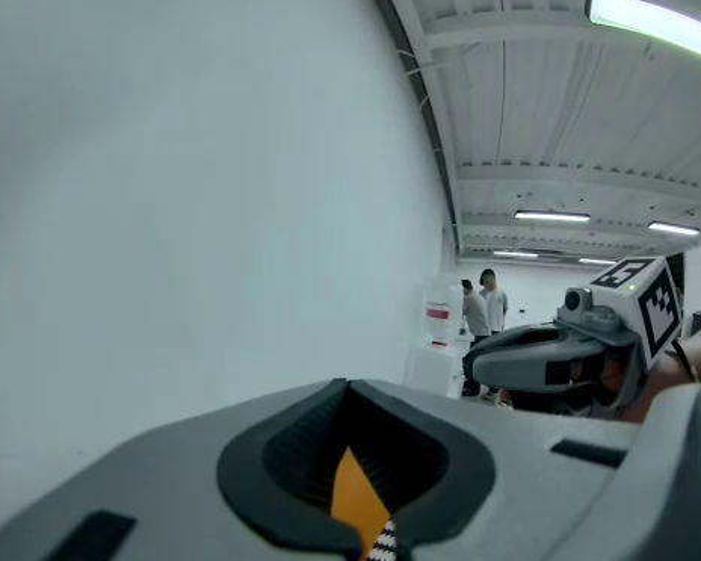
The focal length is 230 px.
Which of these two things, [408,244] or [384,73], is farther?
[408,244]

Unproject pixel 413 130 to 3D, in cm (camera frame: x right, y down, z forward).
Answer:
(47.7, -112.2, 149.4)

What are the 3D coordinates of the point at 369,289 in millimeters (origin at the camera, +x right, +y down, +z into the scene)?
(81, 39, 982)

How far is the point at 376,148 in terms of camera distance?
0.94 m

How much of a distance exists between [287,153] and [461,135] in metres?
2.56

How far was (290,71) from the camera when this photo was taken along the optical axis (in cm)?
43.8

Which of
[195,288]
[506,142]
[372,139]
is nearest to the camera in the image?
[195,288]

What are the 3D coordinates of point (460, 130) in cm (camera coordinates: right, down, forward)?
(120.9, -162.4, 207.9)

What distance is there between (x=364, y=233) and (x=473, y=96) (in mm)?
1918

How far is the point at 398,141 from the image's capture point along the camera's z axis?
1.19 metres

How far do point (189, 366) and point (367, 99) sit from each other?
3.609 ft

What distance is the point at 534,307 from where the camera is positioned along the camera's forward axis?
5.07 metres

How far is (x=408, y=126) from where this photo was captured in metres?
1.38

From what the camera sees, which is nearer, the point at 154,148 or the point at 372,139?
the point at 154,148

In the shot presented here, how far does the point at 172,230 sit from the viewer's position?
0.960 feet

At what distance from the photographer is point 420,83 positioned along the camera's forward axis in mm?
1438

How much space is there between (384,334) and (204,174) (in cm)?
109.6

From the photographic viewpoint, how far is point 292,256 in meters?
0.54

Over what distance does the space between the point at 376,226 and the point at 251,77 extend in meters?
0.74

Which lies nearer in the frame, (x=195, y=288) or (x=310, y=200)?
(x=195, y=288)

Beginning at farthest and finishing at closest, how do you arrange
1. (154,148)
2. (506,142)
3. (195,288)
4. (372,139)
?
(506,142), (372,139), (195,288), (154,148)

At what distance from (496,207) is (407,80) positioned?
363.1cm

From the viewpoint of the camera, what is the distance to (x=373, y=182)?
0.93m
